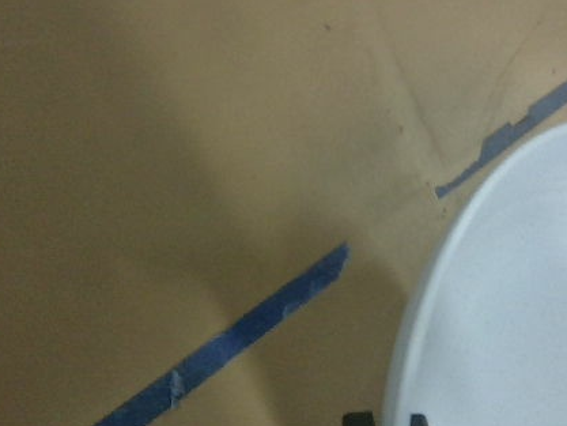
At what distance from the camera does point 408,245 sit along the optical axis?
21.7 centimetres

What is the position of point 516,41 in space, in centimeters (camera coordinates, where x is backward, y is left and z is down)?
(-25.6, -9.6, -7.1)

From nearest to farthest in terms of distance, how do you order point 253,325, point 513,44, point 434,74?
point 253,325 → point 434,74 → point 513,44

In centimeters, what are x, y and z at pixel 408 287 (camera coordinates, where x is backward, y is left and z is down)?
(-21.4, -4.3, 2.6)

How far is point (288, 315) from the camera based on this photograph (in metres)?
0.200

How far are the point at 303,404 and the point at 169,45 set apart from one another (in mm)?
117

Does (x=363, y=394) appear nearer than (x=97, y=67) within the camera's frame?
No

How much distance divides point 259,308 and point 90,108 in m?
0.076

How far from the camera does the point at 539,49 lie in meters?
0.263

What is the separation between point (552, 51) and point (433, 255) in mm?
138

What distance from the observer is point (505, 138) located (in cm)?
24.5

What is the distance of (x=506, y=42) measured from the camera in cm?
25.4

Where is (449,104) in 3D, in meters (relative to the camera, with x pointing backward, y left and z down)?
(-0.235, -0.063, -0.041)

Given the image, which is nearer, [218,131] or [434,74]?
[218,131]

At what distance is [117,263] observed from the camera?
0.179 metres

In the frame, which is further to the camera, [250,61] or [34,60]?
[250,61]

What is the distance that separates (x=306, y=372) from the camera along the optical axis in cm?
20.0

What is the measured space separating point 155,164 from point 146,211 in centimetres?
1.4

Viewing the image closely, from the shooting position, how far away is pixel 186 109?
0.630ft

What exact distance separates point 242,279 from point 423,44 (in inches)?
4.41

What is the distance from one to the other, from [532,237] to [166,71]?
132 millimetres

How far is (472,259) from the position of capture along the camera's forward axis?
201 millimetres

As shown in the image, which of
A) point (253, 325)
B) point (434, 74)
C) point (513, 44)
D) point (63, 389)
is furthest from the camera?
point (513, 44)
